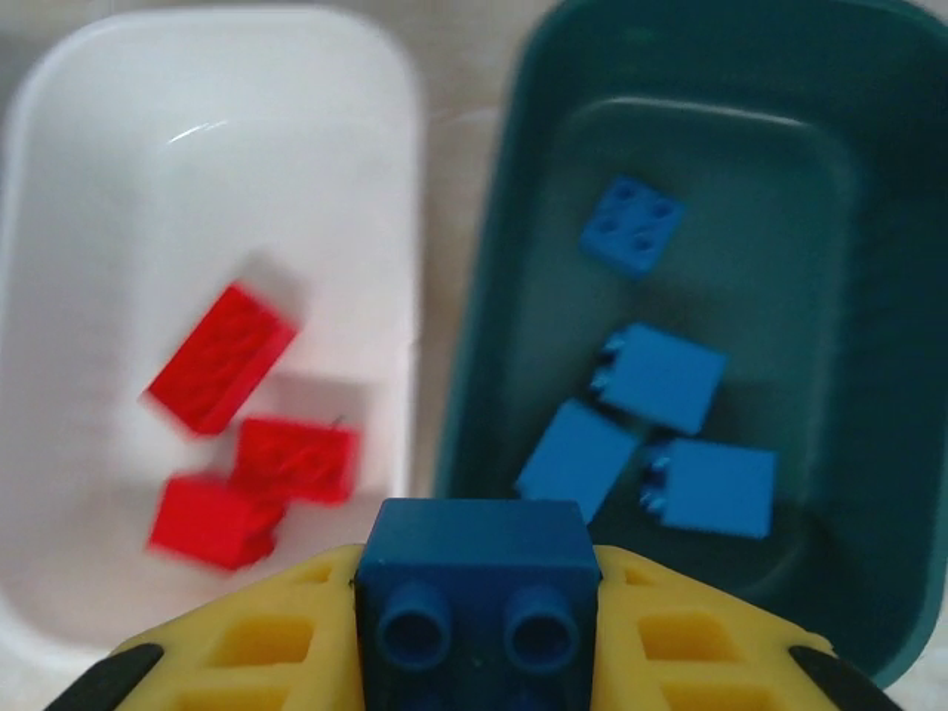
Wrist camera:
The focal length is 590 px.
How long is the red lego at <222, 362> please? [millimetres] about 63 mm
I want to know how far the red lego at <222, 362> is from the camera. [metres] about 0.250 m
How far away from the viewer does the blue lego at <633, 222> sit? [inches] about 9.6 in
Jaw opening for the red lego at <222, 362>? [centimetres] about 3.5 cm
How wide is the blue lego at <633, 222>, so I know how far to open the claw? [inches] about 1.3 in
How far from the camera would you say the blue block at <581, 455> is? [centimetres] about 22.4 cm
